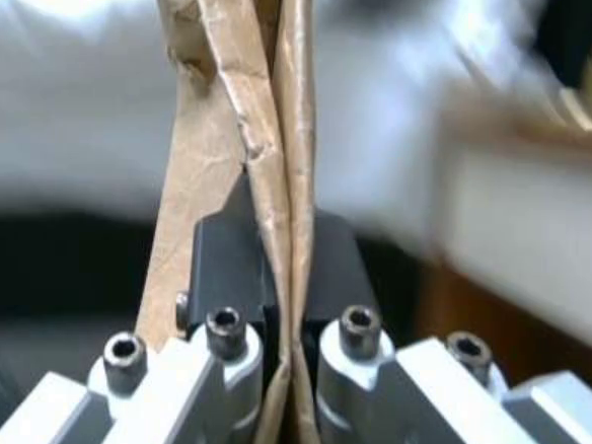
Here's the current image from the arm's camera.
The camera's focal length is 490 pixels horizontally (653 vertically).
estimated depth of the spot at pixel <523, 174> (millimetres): 635
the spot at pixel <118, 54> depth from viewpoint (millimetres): 477
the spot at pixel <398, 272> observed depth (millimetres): 748
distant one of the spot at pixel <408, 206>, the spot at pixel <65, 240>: spot at pixel <408, 206>
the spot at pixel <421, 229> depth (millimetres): 736
